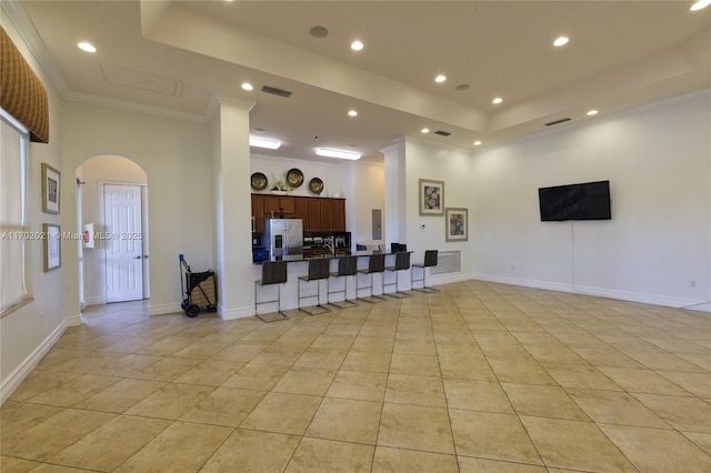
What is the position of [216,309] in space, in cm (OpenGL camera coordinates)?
(-234, -122, -509)

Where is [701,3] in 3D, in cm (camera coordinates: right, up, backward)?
(377, 254, -330)

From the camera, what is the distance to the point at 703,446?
1854 mm

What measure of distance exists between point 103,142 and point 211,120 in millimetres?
1580

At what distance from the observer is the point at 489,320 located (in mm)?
4473

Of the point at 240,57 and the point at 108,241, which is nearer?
the point at 240,57

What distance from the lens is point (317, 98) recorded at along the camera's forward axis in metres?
4.61

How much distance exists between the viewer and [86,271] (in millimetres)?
5586

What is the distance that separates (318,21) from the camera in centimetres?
349

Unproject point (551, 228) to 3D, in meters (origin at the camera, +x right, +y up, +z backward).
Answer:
(4.14, 0.18, -6.40)

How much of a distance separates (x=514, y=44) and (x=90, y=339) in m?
6.70

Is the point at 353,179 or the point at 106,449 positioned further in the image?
the point at 353,179

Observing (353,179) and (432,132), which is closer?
(432,132)

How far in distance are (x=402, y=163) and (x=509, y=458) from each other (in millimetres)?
5719

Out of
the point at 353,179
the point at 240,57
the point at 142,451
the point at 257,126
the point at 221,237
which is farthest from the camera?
the point at 353,179

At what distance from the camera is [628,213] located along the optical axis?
536 centimetres

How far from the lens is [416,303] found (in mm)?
5531

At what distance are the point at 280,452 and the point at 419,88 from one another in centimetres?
540

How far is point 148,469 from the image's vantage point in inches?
67.9

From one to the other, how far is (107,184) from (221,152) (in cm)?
304

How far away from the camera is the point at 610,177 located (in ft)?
18.2

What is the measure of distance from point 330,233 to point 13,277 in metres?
6.41

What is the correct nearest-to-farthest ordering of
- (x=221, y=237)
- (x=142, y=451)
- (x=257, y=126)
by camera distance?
(x=142, y=451) → (x=221, y=237) → (x=257, y=126)
